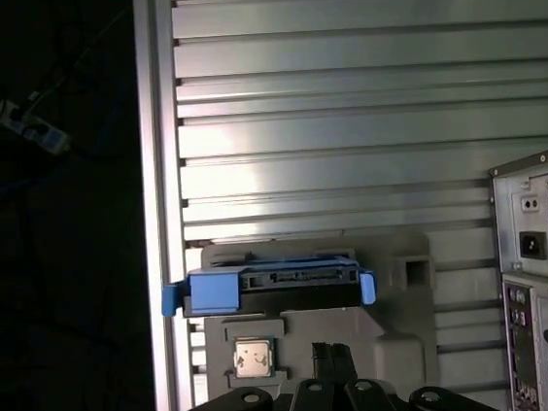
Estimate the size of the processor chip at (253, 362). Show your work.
Actual size ≈ 3.4 cm
Endpoints: (253, 339), (253, 377)
Size in pixels = 377 - 339 = 38 px
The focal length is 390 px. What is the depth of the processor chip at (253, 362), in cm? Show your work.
Distance from the camera = focal length · actual size / size in pixels = 390 · 3.4 / 38 = 34.9 cm
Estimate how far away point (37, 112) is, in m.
1.18
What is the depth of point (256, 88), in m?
0.38
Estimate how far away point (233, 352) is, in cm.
34.9
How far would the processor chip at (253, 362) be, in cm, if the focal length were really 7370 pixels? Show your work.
Distance from the camera = focal length · actual size / size in pixels = 7370 · 3.4 / 38 = 659.4 cm
